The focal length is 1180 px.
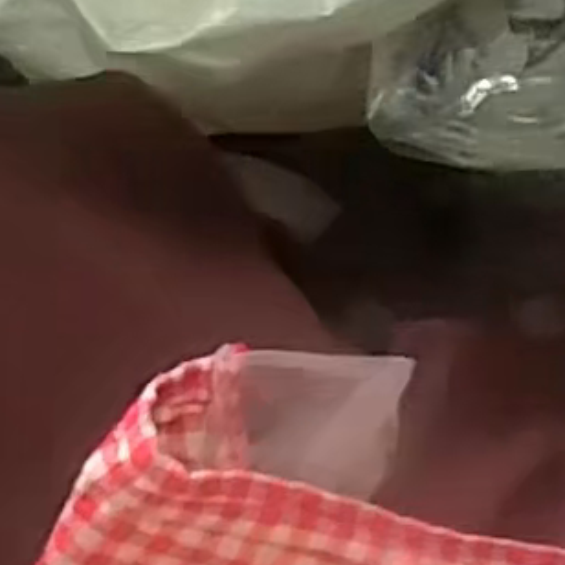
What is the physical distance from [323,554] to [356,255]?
45.5 centimetres

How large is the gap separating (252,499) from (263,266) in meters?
0.100

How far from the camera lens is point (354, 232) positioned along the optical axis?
80.8cm

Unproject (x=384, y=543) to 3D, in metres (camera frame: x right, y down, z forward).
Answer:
(0.032, 0.082, 0.376)

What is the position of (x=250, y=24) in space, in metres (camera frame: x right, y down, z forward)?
(-0.014, -0.109, 0.496)

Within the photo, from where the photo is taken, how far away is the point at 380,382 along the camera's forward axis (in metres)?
0.403

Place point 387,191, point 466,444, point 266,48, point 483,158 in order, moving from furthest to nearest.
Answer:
point 387,191, point 483,158, point 266,48, point 466,444

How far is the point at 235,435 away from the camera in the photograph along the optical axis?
36.5 cm

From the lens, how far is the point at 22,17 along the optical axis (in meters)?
0.515

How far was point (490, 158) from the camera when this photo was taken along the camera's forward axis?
0.567 metres

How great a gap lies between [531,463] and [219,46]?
0.704ft

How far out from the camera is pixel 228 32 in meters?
0.495

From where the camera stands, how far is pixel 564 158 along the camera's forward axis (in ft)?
1.884

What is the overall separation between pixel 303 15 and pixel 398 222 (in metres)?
0.326

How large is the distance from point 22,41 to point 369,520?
27.4 centimetres

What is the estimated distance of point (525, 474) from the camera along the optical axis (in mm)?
440

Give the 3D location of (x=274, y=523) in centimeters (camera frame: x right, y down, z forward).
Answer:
(-0.2, 7.3, 36.2)

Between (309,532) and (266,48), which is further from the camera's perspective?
(266,48)

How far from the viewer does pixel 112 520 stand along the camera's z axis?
34.5 centimetres

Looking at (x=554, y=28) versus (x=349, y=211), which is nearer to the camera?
(x=554, y=28)

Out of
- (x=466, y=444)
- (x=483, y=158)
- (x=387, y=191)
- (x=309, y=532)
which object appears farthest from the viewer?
(x=387, y=191)

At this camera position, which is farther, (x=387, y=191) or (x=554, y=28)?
(x=387, y=191)

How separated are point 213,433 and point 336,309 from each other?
0.459 meters
